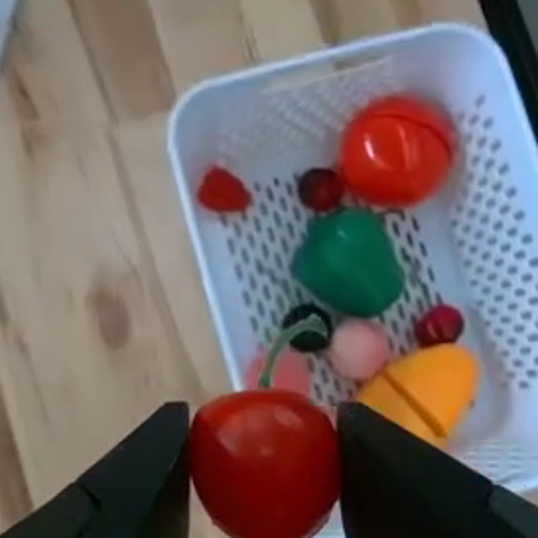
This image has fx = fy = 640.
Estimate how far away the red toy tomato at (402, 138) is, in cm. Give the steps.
True size ≈ 5.1 cm
Opposite edges: (371, 201), (421, 101)
Size in pixels = √((421 - 371)² + (201 - 101)²) = 112 px
Depth = focal length × true size / size in pixels = 640 × 5.1 / 112 = 29.1 cm
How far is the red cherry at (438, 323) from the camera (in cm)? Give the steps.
True size ≈ 2.4 cm
Opposite edges: (413, 328), (462, 320)
Size in pixels = √((462 - 413)² + (328 - 320)²) = 50 px
Depth = focal length × true size / size in pixels = 640 × 2.4 / 50 = 30.7 cm
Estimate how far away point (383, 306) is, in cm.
31.0
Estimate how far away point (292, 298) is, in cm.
33.7
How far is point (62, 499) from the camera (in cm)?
6.9
